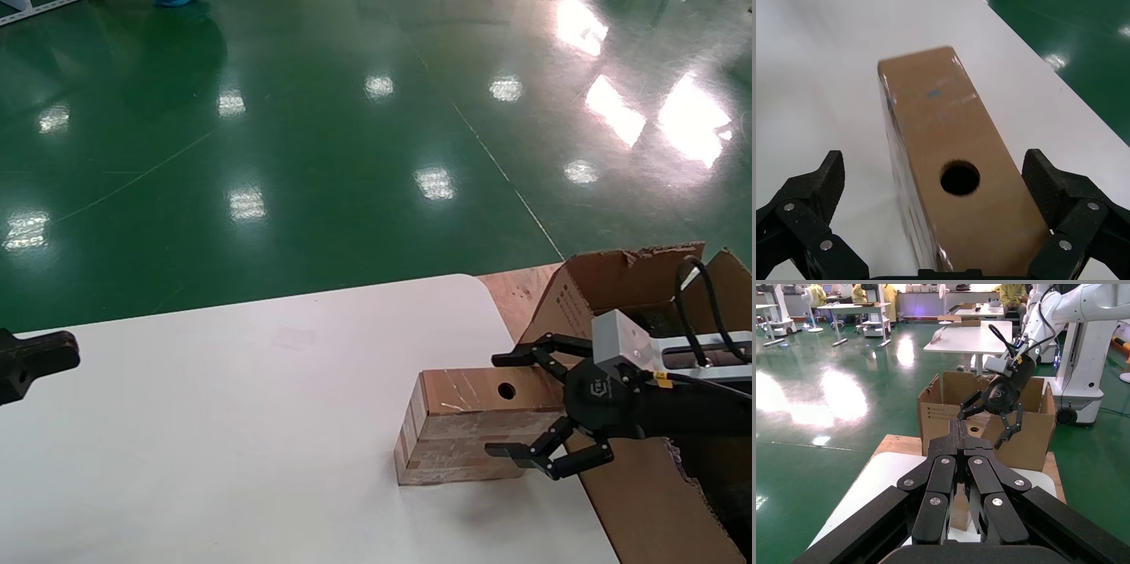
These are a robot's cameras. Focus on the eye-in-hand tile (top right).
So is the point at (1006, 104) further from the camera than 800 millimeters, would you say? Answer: no
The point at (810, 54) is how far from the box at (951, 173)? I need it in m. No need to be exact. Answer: About 0.47 meters apart.
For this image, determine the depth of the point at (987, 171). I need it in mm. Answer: The depth is 141 millimeters.
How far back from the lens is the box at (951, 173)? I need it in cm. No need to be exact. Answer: Roughly 14 centimeters from the viewpoint.
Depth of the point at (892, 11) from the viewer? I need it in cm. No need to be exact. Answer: I'd say 56 centimeters.
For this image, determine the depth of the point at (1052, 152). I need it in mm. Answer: About 417 millimeters.
